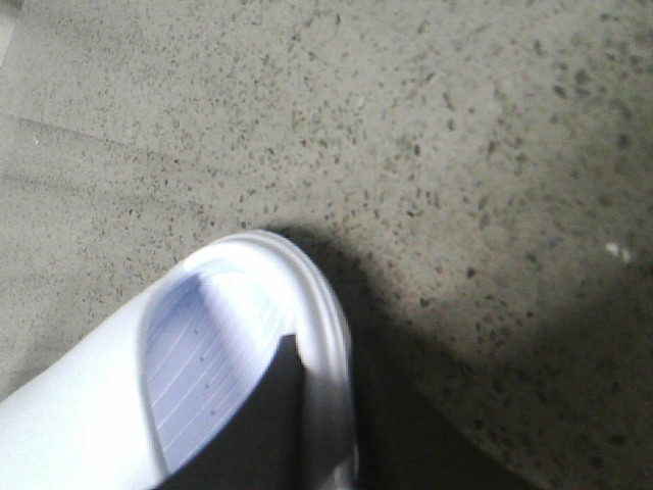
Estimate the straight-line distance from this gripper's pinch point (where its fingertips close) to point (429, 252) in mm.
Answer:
37

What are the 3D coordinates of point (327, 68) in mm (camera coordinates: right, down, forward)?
(-1, -51, 153)

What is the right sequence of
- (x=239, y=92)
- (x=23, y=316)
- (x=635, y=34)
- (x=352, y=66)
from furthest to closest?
(x=23, y=316)
(x=239, y=92)
(x=352, y=66)
(x=635, y=34)

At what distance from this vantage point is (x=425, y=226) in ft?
0.409

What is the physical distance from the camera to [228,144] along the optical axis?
18.3cm

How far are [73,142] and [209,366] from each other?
18.6 cm

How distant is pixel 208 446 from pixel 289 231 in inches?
3.58

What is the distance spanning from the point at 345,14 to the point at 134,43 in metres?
0.135

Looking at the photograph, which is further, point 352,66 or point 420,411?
point 352,66

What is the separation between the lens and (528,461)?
10.3 cm

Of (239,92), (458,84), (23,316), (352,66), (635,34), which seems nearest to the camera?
(635,34)

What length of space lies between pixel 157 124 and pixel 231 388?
0.413 feet

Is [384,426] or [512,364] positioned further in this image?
[512,364]

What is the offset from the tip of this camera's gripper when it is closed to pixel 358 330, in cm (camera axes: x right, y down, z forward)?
(0.7, -0.6, 1.8)

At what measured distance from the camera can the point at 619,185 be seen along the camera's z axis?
9.7cm

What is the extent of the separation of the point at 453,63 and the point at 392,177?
1.24 inches

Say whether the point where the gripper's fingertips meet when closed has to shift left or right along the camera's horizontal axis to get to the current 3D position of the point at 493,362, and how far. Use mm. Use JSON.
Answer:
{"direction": "right", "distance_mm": 35}

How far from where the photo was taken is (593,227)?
0.100m

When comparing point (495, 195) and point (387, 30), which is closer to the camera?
point (495, 195)

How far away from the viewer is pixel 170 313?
15.3 cm

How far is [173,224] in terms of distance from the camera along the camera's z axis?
7.97 inches

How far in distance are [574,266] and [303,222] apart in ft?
0.257

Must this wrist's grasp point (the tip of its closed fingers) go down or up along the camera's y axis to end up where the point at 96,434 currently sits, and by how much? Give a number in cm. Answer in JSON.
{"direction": "down", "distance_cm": 2.5}

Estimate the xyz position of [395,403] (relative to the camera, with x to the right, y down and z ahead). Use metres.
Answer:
(0.011, 0.028, 0.082)

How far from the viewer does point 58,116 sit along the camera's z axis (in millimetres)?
295

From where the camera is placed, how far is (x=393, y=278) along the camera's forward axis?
12.9cm

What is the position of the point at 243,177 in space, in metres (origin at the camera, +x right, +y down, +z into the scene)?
(-0.031, -0.020, 0.175)
